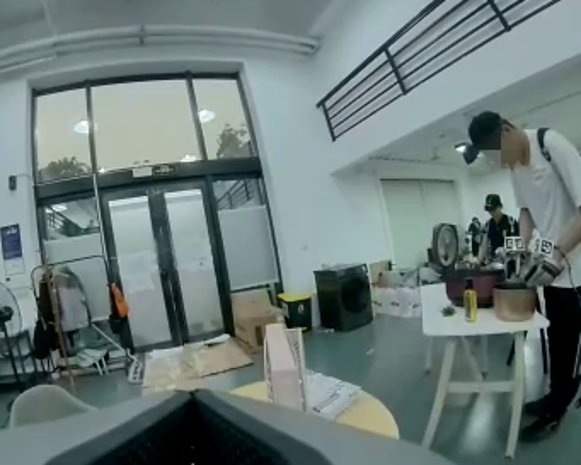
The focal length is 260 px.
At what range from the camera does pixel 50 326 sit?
1.926 metres

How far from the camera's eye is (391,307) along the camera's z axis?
372.5 cm

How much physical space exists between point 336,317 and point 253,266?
1367mm

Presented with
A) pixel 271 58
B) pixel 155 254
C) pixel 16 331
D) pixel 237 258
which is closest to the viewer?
pixel 16 331

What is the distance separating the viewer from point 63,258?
2.405m

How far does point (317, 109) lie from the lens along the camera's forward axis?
4.373 m

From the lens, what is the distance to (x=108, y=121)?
300.8cm

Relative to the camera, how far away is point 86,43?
96.39 inches

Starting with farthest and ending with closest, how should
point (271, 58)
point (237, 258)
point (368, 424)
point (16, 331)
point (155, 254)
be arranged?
1. point (271, 58)
2. point (237, 258)
3. point (155, 254)
4. point (16, 331)
5. point (368, 424)

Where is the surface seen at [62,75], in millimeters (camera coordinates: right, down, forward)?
(-3023, -2481, 2520)

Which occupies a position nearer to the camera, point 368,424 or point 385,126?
point 368,424

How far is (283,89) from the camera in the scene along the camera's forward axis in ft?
13.515

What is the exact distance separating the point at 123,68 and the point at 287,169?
114.23 inches

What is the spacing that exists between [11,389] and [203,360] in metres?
2.462

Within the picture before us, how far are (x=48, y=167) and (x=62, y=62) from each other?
1647mm

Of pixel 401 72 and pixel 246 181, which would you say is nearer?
pixel 401 72

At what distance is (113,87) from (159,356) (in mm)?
4069

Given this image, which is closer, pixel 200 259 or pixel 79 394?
pixel 79 394

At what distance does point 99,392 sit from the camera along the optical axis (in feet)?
5.581

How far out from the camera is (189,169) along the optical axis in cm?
342.2

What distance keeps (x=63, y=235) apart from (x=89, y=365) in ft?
5.751

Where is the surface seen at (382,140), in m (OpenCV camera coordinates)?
(1.218, -1.182, 3.437)

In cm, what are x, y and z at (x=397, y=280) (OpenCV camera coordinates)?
(171.2, 70.6, 414.1)
